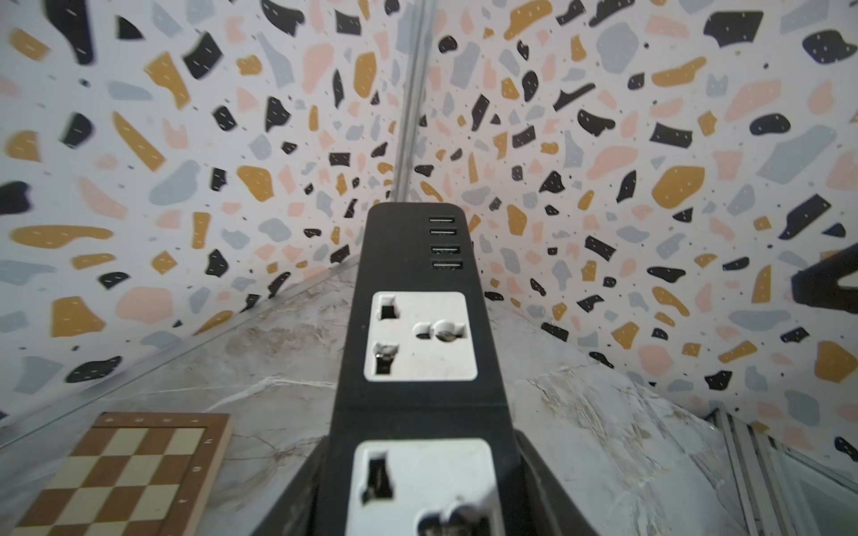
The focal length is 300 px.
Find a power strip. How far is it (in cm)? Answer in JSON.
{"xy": [424, 484], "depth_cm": 6.6}
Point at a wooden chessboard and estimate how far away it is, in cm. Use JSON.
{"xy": [132, 483], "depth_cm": 27.1}
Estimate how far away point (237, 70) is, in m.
0.368
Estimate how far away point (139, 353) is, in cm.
40.0
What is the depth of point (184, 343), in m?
0.435
